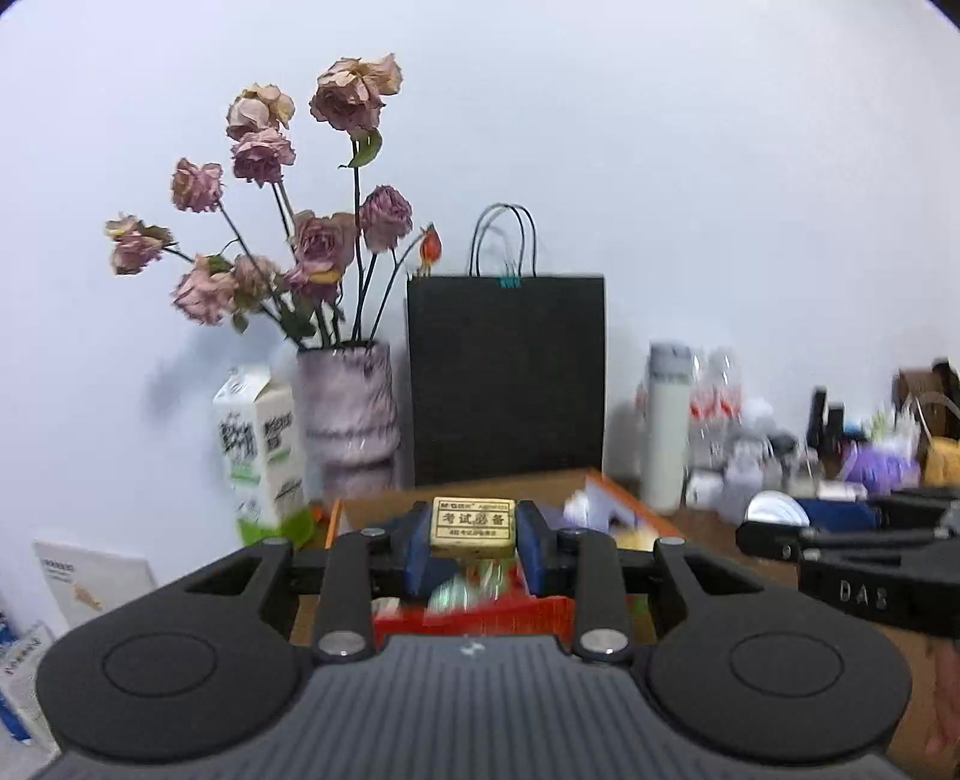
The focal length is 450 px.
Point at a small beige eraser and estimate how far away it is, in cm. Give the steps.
Pixel: (465, 526)
Endpoints: (472, 557), (474, 498)
Size in the image = sqrt((474 - 472)^2 + (557 - 498)^2) = 59 px
Physical size: about 1.8 cm
Distance from the camera = focal length * physical size / size in the image = 450 * 1.8 / 59 = 13.7 cm
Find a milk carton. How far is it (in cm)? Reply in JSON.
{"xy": [258, 431], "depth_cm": 43.9}
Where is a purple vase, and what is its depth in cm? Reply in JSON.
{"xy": [348, 410], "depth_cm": 52.4}
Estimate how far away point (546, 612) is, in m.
0.321
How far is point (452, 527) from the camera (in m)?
0.132
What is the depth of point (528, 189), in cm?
60.4
